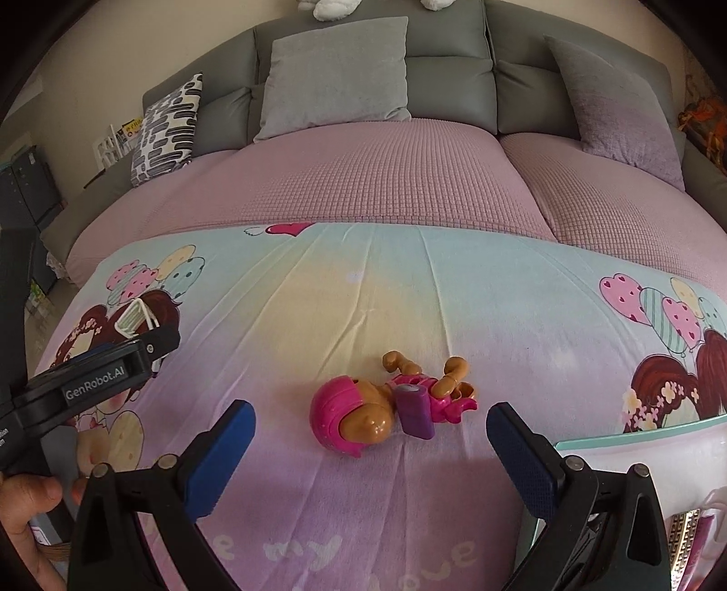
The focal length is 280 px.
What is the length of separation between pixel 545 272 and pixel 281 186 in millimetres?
354

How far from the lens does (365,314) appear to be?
0.612 feet

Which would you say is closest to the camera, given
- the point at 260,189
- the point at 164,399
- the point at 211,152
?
the point at 164,399

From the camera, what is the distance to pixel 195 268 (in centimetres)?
25.2

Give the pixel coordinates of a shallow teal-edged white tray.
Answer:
(639, 437)

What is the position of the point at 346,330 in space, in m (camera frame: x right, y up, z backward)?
(-0.015, -0.006, -0.181)

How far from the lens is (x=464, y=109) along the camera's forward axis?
554 mm

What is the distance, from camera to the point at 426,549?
99 mm

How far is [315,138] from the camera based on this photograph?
482 millimetres

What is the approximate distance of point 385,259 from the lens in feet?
0.72

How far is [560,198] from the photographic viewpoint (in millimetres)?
305

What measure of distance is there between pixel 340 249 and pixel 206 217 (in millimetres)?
274

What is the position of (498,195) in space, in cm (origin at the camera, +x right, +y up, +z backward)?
(16.3, 15.7, -29.8)

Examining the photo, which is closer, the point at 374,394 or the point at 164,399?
the point at 374,394

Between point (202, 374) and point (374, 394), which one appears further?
point (202, 374)

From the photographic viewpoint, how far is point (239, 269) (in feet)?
0.78

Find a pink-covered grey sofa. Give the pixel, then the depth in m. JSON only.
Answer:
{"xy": [377, 182], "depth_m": 0.325}

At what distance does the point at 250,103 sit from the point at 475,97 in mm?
731

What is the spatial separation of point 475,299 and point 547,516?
0.15 m
